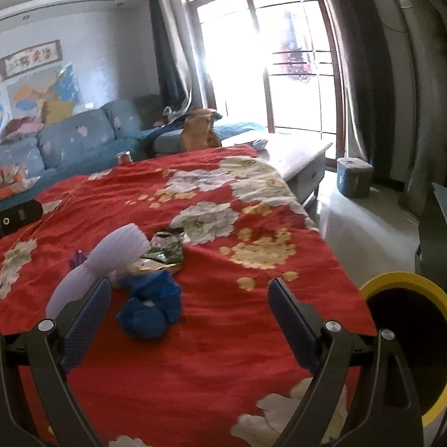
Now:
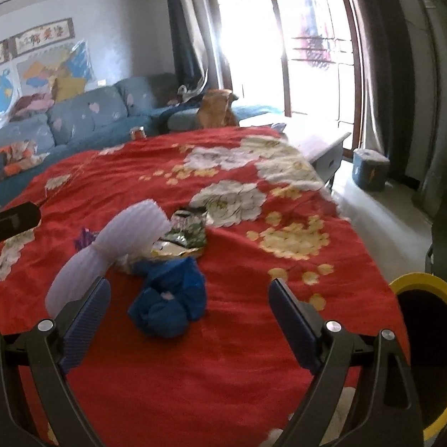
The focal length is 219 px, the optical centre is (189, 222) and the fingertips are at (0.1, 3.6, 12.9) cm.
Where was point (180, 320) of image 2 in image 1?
[160, 323]
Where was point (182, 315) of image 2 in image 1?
[161, 319]
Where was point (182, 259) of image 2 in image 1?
[160, 272]
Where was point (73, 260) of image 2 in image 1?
[68, 277]
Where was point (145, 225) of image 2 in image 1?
[128, 245]
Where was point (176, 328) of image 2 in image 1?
[156, 330]
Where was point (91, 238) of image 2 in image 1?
[83, 258]
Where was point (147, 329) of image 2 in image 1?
[132, 332]
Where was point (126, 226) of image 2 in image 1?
[112, 247]
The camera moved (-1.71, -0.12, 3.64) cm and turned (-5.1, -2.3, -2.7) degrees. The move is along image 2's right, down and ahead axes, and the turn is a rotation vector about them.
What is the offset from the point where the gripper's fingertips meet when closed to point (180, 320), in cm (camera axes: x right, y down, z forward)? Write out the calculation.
Match in image 1: (160, 323)
Lens distortion: too large to triangulate
Depth ~ 16.3 cm
Right of the camera ~ -0.7 cm
Down from the camera ~ 7.8 cm
From the fingertips = (right, down, depth) - fingertips = (-0.7, 7.8, 16.3) - (0.1, 3.6, 12.9) = (-0.8, 4.2, 3.4) cm
Between the fingers? no
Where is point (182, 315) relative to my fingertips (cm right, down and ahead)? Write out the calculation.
Match in image 1: (161, 319)
Lens distortion: too large to triangulate
Depth ~ 16.5 cm
Right of the camera ~ -0.5 cm
Down from the camera ~ 7.5 cm
From the fingertips = (right, down, depth) - fingertips = (-0.5, 7.5, 16.5) - (0.1, 3.6, 12.9) = (-0.6, 3.9, 3.6) cm
Between the fingers? no
